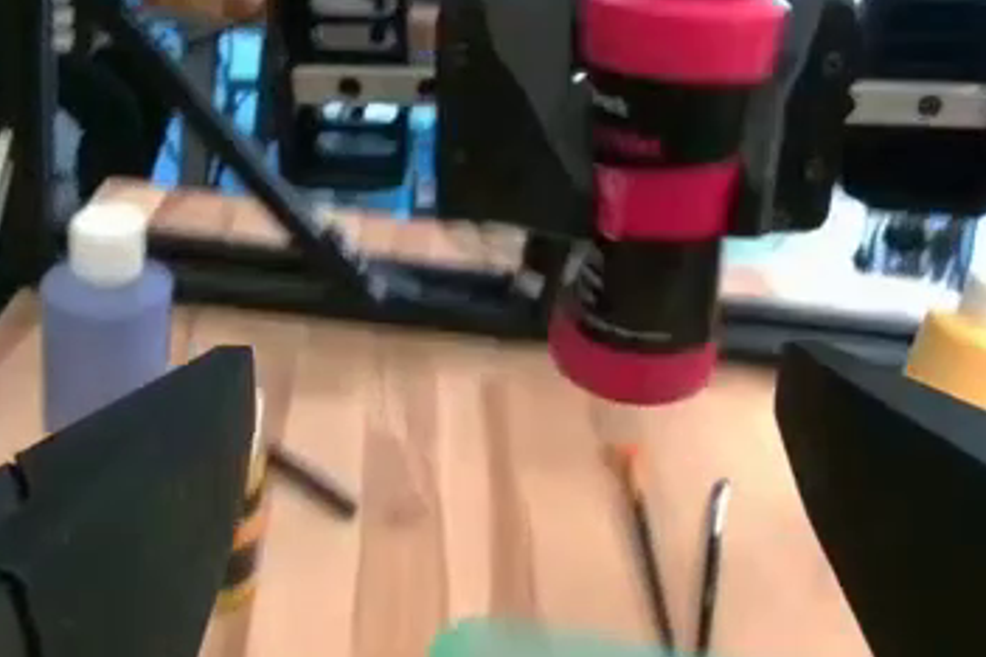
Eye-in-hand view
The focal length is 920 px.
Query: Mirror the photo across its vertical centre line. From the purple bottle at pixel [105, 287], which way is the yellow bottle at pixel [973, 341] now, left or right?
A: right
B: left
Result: B
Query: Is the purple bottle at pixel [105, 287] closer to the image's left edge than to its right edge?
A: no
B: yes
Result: B
